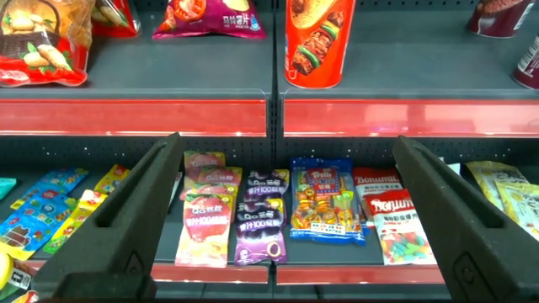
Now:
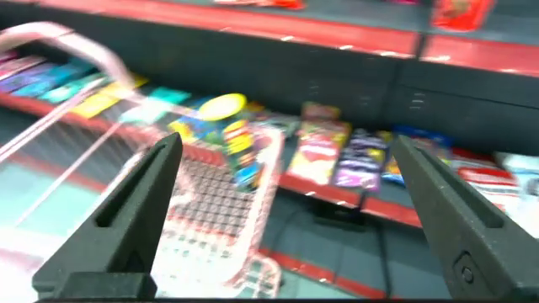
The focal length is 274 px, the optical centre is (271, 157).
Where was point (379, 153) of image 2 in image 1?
[279, 203]
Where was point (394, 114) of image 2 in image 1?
[287, 146]
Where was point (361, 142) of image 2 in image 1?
[258, 191]
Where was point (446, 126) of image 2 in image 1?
[343, 147]
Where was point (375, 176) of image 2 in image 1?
[280, 238]
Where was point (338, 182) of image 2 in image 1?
[239, 259]
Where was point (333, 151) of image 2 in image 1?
[225, 219]
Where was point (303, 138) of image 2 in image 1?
[187, 207]
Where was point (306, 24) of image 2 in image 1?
[93, 111]
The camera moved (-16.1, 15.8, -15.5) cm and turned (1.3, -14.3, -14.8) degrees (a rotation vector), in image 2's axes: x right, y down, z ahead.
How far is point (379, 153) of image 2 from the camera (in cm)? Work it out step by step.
Match in image 1: (279, 203)
Lens distortion: small
Corrected for the turn = (279, 203) rotated by (-1.3, 14.3, 14.8) degrees = (335, 221)
Parallax in y = 221 - 153 = 68 px
Pixels from centre = 221 - 157 = 64 px
Depth = (focal length * move down - pixels from centre * move ahead) / parallax = (274 * 15.8 - 64 * (-15.5)) / 68 = (4329.2 - (-992)) / 68 = 5321.2 / 68 = 78.3 cm
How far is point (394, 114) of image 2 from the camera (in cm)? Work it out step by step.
Match in image 1: (287, 146)
Lens distortion: small
Corrected for the turn = (287, 146) rotated by (-1.3, 14.3, 14.8) degrees = (359, 166)
Parallax in y = 166 - 114 = 52 px
Pixels from centre = 166 - 157 = 9 px
Depth = (focal length * move down - pixels from centre * move ahead) / parallax = (274 * 15.8 - 9 * (-15.5)) / 52 = (4329.2 - (-139.5)) / 52 = 4468.7 / 52 = 85.9 cm
